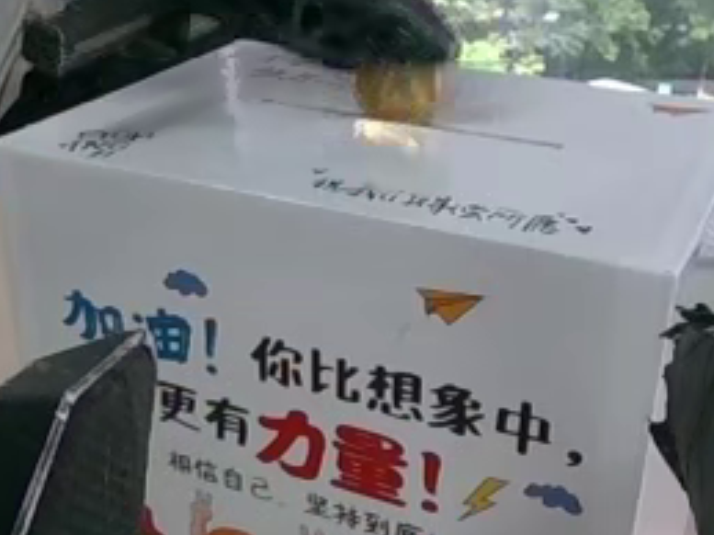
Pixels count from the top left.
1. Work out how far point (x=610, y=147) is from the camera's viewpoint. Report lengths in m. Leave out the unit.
0.263
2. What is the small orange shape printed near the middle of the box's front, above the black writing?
It is a drawing of a paper airplane.
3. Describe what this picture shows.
A white box with a slot in its top fills most of the view, its front decorated with colourful Chinese writing and small drawings such as clouds and a lightning bolt. Dark gripper parts show at the edges, and a shiny golden, blurry shape is at the top of the box. Green foliage is visible in the background at the upper right.
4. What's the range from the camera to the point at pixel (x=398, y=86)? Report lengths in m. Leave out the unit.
0.283
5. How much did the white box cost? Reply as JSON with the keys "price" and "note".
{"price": null, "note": "The photo doesn't show what the box cost, so I can't tell."}
